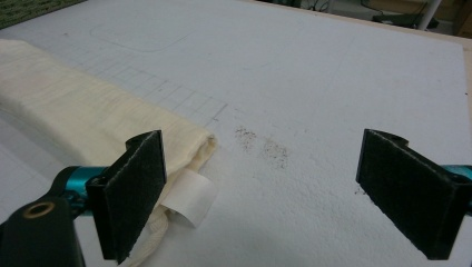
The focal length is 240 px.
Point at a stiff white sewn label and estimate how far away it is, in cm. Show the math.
Location: (190, 197)
Edges: (180, 213), (204, 177)
Span in the image = sqrt((204 - 180)^2 + (213 - 177)^2) = 43 px
Actual span: about 3.0 cm
Distance from the camera = focal length * actual span / span in the image = 240 * 3.0 / 43 = 16.7 cm
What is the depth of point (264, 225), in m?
0.149
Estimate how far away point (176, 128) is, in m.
0.180
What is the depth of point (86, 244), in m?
0.142
